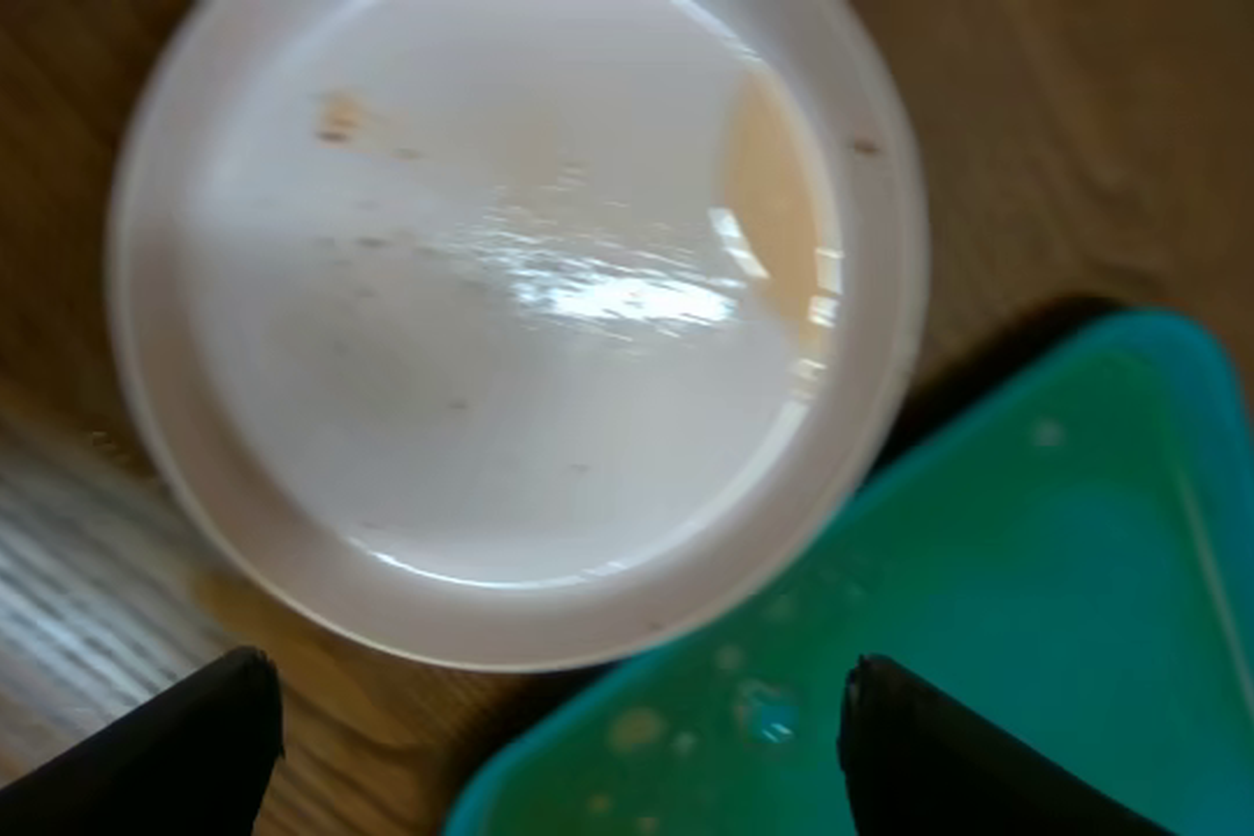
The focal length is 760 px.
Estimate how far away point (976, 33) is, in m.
0.22
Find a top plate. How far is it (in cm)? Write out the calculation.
Location: (488, 349)
Endpoints: (112, 336), (920, 336)
Span in pixels = 920 - 112 = 808 px
Real span ≈ 19.8 cm
Depth = focal length · real span / span in pixels = 760 · 19.8 / 808 = 18.6 cm
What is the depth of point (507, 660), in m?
0.20
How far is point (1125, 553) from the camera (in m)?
0.28
